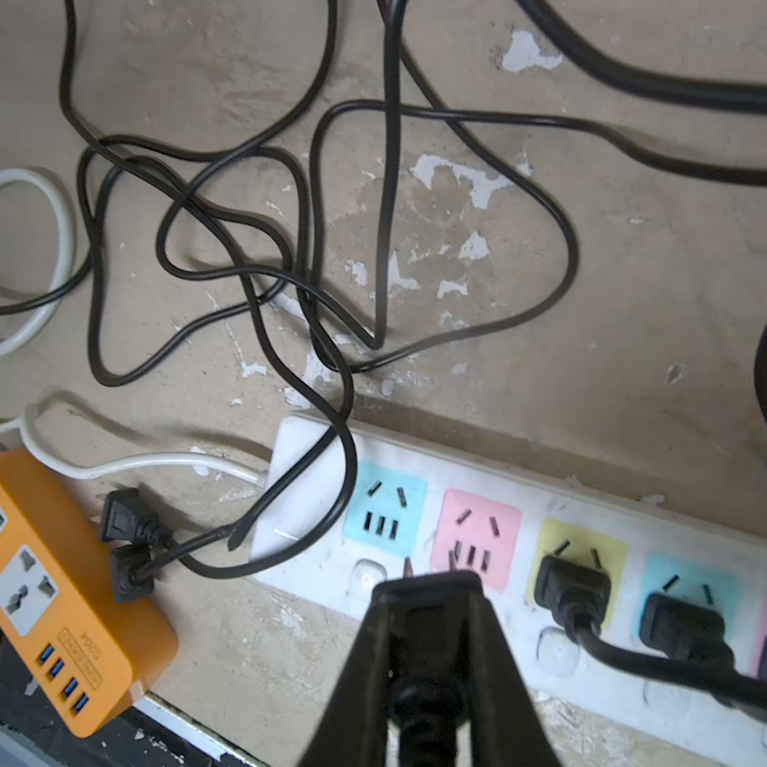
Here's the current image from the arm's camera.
From the image, the width of the black plug at (131,523) is estimated at 31 millimeters.
Ranking the orange power strip at (97,648) and the long white power strip at (442,507) by depth, the farther comes out as the orange power strip.
The distance from the camera to the black plug at (131,523) is 238 millimeters.
